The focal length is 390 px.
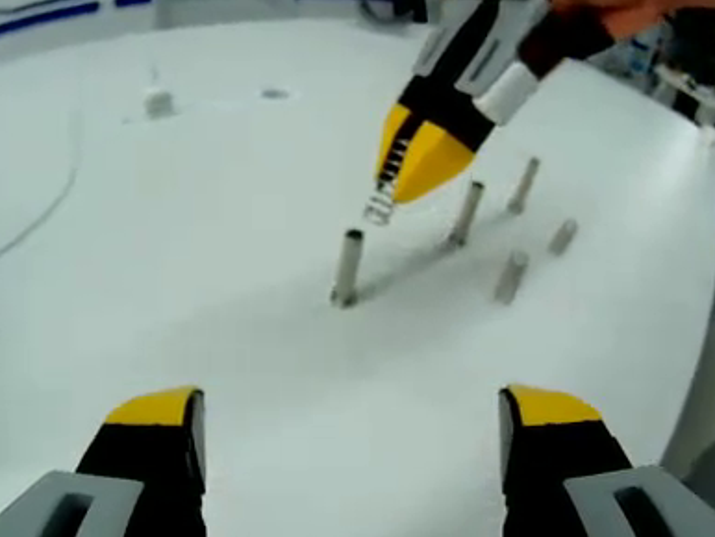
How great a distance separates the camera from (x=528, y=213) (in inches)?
14.94

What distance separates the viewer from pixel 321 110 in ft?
1.598

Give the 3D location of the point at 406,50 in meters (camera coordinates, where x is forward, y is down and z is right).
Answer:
(0.827, -0.512, 0.121)

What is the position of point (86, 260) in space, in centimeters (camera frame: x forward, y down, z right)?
(24.5, 0.1, -20.2)

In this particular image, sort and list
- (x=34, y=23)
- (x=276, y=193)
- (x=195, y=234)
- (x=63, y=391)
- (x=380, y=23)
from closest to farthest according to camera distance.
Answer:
(x=63, y=391) → (x=195, y=234) → (x=276, y=193) → (x=380, y=23) → (x=34, y=23)

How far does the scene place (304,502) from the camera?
16.7cm

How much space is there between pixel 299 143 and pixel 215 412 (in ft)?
1.005

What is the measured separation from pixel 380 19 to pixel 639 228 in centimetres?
90.8

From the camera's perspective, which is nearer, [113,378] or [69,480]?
[69,480]

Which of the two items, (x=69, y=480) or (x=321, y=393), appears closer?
(x=69, y=480)

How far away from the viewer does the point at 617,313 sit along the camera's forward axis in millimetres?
287

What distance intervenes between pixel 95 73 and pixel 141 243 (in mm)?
505

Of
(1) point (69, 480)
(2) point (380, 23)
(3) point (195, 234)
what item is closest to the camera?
(1) point (69, 480)

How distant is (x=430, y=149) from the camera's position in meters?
0.182

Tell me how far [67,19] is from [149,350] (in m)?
2.070

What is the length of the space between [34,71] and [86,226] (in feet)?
2.009

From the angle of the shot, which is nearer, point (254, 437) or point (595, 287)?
point (254, 437)

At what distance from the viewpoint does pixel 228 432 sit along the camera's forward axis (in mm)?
186

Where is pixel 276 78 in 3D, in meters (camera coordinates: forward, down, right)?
(0.558, -0.296, -0.127)

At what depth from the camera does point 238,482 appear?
0.168 metres

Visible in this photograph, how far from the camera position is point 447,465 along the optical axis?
0.190 metres

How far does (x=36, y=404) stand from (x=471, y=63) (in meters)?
0.305

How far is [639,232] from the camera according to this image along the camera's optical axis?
0.390 metres
